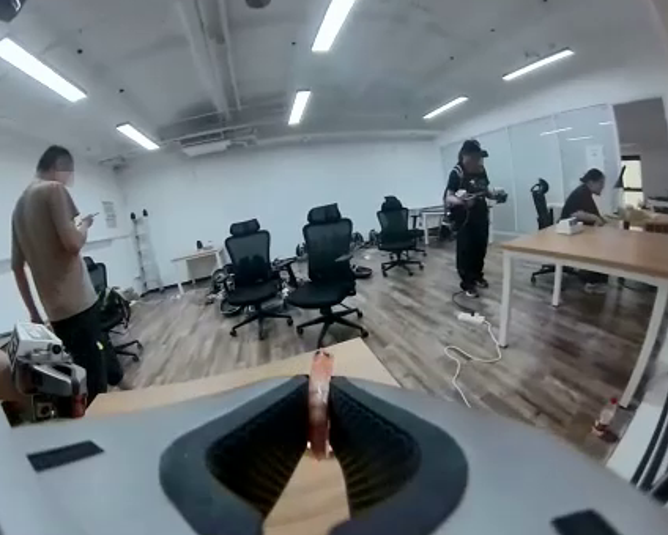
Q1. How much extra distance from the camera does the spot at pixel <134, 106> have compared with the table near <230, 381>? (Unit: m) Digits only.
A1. 2.11

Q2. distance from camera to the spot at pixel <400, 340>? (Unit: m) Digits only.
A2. 1.85

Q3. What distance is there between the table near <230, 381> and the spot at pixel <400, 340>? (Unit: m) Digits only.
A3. 1.57

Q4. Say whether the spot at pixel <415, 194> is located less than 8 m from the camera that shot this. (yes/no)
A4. yes

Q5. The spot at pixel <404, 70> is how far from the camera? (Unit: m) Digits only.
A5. 3.84

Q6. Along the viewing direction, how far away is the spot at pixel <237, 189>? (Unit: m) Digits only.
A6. 4.96

